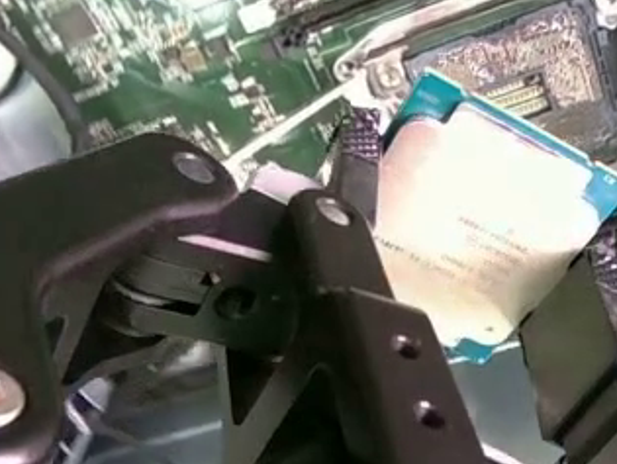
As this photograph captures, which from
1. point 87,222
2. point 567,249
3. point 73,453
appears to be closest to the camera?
point 87,222

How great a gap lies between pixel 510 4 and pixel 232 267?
0.531ft

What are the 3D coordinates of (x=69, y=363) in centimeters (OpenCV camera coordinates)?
(-2.8, 1.6, 9.7)

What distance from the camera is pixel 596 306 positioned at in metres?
0.133

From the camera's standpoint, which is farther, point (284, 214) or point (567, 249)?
point (567, 249)

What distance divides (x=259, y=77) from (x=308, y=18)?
0.027m

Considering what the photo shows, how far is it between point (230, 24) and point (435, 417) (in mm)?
194

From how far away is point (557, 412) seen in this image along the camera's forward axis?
12.9 centimetres

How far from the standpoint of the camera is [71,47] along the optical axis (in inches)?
10.26

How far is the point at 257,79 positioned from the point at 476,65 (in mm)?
70

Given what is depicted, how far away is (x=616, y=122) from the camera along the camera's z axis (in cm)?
24.2

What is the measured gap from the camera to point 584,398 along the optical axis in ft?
0.406

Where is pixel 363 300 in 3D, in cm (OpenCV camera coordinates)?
(0.6, 0.8, 9.0)

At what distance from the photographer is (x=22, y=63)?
257 millimetres

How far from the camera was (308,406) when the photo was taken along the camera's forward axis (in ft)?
0.296

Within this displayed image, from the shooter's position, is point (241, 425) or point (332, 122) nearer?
point (241, 425)

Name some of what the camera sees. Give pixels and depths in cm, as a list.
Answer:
- cpu (492, 226): 14.2 cm

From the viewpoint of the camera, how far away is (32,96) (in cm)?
28.7
